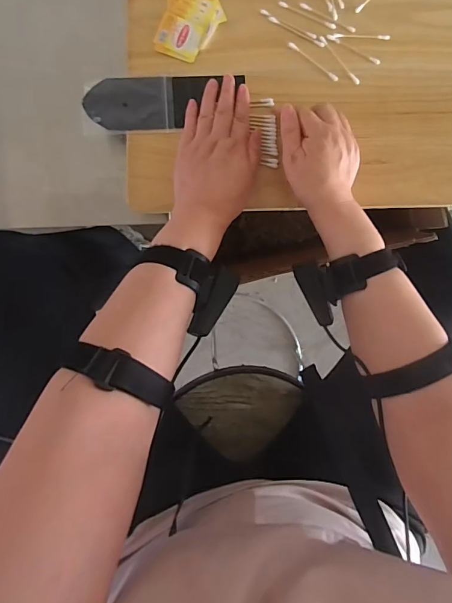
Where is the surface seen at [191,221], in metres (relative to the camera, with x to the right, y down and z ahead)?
(-0.031, -0.087, 0.384)

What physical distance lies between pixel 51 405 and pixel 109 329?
0.195 ft

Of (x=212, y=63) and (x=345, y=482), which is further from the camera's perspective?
(x=345, y=482)

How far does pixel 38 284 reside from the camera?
1.741 feet

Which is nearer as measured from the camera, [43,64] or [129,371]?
[129,371]

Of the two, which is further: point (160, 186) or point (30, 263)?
point (30, 263)

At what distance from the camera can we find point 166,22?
0.395 metres

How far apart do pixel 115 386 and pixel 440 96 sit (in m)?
0.480

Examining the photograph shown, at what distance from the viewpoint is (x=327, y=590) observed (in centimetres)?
27.5

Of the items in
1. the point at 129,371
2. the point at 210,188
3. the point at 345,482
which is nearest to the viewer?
the point at 129,371

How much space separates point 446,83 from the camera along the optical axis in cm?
41.8

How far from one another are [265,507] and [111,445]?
0.604 feet

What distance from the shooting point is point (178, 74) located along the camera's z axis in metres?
0.410

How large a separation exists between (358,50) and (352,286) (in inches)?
11.53

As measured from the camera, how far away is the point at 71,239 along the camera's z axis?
1.757ft

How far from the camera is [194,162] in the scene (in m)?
0.411

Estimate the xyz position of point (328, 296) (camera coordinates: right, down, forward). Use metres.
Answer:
(0.110, -0.015, 0.411)

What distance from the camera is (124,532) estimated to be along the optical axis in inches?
11.87

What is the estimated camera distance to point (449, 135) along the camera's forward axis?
1.410ft

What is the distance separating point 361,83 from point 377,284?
9.97 inches

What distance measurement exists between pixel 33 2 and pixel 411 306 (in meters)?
0.542

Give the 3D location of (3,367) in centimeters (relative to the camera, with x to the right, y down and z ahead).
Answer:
(-24.7, 5.6, 52.0)

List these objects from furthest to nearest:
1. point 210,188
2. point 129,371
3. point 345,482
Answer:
point 345,482 → point 210,188 → point 129,371
